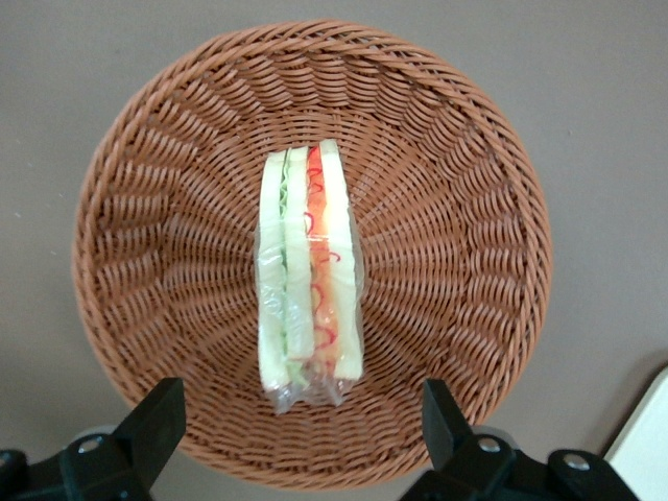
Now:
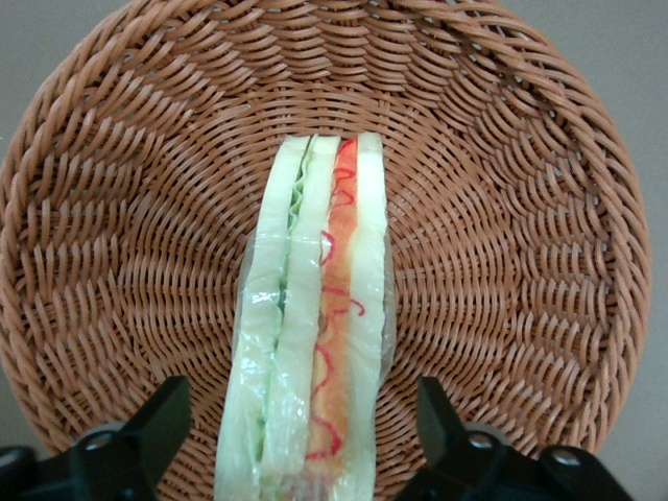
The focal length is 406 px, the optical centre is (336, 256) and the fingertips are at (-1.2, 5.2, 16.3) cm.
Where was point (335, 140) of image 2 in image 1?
[304, 149]
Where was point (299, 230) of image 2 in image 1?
[288, 214]
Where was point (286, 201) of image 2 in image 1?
[276, 198]
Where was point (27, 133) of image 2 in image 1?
[91, 183]
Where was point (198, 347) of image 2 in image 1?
[232, 324]
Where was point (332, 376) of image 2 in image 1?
[324, 301]
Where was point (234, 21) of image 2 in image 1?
[218, 81]
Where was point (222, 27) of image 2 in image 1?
[211, 86]
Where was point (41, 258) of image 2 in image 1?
[110, 273]
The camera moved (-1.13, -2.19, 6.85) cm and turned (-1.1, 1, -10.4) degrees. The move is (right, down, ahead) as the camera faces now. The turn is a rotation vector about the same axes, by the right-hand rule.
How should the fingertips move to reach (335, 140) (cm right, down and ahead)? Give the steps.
Match in image 1: (304, 149)
Lens distortion: small
Without the rotation = (304, 149) rotated by (1.1, -1, 10.4) degrees = (317, 136)
Parallax in x = 317 − 335 = -18 px
Pixels from centre = 317 − 336 = -19 px
Depth = (focal length × move right − pixels from centre × move ahead) ÷ parallax = (406 × (-1.13) − (-19) × 6.85) ÷ (-18) = (-458.78 − (-130.15)) ÷ (-18) = -328.63 ÷ (-18) = 18.3 cm
Right of the camera = (x − centre x) × depth ÷ focal length = (335 − 336) × 18.3 ÷ 406 = 0.0 cm
Down from the camera = (y − centre y) × depth ÷ focal length = (140 − 256) × 18.3 ÷ 406 = -5.2 cm
From the fingertips = (right, down, depth) − fingertips = (0.0, -5.2, 18.3) − (-1.2, 5.2, 16.3) = (1.2, -10.4, 2.0) cm
If I closed now, would that point be between the fingertips? no
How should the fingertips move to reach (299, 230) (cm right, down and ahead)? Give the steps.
Match in image 1: (288, 214)
Lens distortion: small
Without the rotation = (288, 214) rotated by (1.1, -1, 10.4) degrees = (290, 197)
Parallax in y = 197 − 230 = -33 px
Pixels from centre = 197 − 256 = -59 px
Depth = (focal length × move down − pixels from centre × move ahead) ÷ parallax = (406 × (-2.19) − (-59) × 6.85) ÷ (-33) = (-889.14 − (-404.15)) ÷ (-33) = -484.99 ÷ (-33) = 14.7 cm
Right of the camera = (x − centre x) × depth ÷ focal length = (299 − 336) × 14.7 ÷ 406 = -1.3 cm
Down from the camera = (y − centre y) × depth ÷ focal length = (230 − 256) × 14.7 ÷ 406 = -0.9 cm
From the fingertips = (right, down, depth) − fingertips = (-1.3, -0.9, 14.7) − (-1.2, 5.2, 16.3) = (-0.1, -6.1, -1.6) cm
If I closed now, would that point be between the fingertips? no
